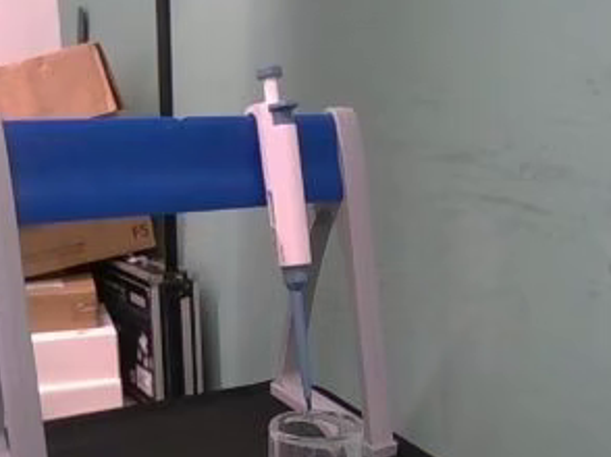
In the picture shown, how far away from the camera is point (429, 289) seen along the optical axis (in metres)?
1.10

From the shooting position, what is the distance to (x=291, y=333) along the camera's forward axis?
0.69 meters

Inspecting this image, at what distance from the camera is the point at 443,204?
1059mm

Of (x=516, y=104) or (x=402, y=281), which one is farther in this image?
(x=402, y=281)

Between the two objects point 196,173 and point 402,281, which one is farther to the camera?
point 402,281

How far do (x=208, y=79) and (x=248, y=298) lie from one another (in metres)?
0.43

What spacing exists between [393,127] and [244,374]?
0.70 metres

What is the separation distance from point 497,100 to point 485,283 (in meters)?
0.21

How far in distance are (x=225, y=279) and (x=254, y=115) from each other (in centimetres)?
105.9

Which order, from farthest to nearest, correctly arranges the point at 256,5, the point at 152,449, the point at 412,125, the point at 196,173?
1. the point at 256,5
2. the point at 412,125
3. the point at 152,449
4. the point at 196,173

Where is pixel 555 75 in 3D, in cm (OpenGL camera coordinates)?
(26.1, 15.7, -89.2)

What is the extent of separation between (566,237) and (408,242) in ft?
0.90

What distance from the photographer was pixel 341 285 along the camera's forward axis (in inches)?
50.09

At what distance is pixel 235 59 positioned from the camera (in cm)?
151.8

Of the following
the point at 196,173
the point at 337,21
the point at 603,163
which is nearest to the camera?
the point at 196,173

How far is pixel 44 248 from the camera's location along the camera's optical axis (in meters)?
1.76

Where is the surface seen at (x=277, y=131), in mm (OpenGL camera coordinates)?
(-21, 68, -601)

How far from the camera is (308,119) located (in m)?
0.65

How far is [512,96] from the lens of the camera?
0.95 meters

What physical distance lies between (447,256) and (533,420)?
0.766ft

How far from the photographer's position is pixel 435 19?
3.441 ft

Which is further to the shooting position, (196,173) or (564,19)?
(564,19)

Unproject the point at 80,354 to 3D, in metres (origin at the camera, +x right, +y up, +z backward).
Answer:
(-0.466, -0.259, -1.654)
